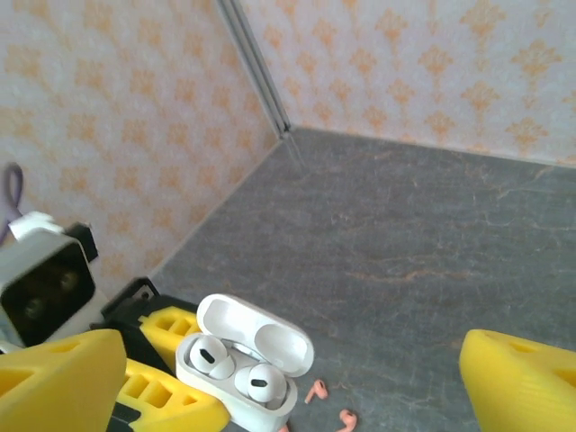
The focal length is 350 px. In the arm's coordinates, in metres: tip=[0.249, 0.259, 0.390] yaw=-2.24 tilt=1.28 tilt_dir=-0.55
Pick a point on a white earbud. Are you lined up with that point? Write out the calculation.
White earbud: pixel (211, 357)
Spot straight below the gripper: below the picture
Error right in the picture ~ -0.058 m
Error up in the picture ~ 0.025 m
Picture right, in the arm's axes = (cos(yaw), sin(yaw)) = (cos(-2.24), sin(-2.24)) = (-0.620, -0.784)
Picture up, in the arm's axes = (-sin(yaw), cos(yaw)) = (0.784, -0.620)
Move = error right * picture right + error up * picture up = -0.058 * (-0.620, -0.784) + 0.025 * (0.784, -0.620) = (0.056, 0.030) m
New position = tip + move = (0.249, 0.259) + (0.056, 0.030) = (0.305, 0.289) m
Length of the move = sqrt(0.056**2 + 0.030**2) = 0.064 m
Lined up (within 0.02 m)? 0.064 >= 0.02, so no
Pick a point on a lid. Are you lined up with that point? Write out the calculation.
Lid: pixel (227, 317)
Spot straight below the gripper: below the picture
Error right in the picture ~ -0.054 m
Error up in the picture ~ 0.045 m
Picture right, in the arm's axes = (cos(yaw), sin(yaw)) = (cos(-2.24), sin(-2.24)) = (-0.620, -0.784)
Picture up, in the arm's axes = (-sin(yaw), cos(yaw)) = (0.784, -0.620)
Move = error right * picture right + error up * picture up = -0.054 * (-0.620, -0.784) + 0.045 * (0.784, -0.620) = (0.069, 0.014) m
New position = tip + move = (0.249, 0.259) + (0.069, 0.014) = (0.318, 0.273) m
Length of the move = sqrt(0.069**2 + 0.014**2) = 0.070 m
Lined up (within 0.02 m)? 0.070 >= 0.02, so no
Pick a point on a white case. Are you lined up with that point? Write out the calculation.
White case: pixel (256, 337)
Spot straight below the gripper: below the picture
Error right in the picture ~ -0.041 m
Error up in the picture ~ 0.036 m
Picture right, in the arm's axes = (cos(yaw), sin(yaw)) = (cos(-2.24), sin(-2.24)) = (-0.620, -0.784)
Picture up, in the arm's axes = (-sin(yaw), cos(yaw)) = (0.784, -0.620)
Move = error right * picture right + error up * picture up = -0.041 * (-0.620, -0.784) + 0.036 * (0.784, -0.620) = (0.054, 0.010) m
New position = tip + move = (0.249, 0.259) + (0.054, 0.010) = (0.303, 0.269) m
Length of the move = sqrt(0.054**2 + 0.010**2) = 0.055 m
Lined up (within 0.02 m)? 0.055 >= 0.02, so no
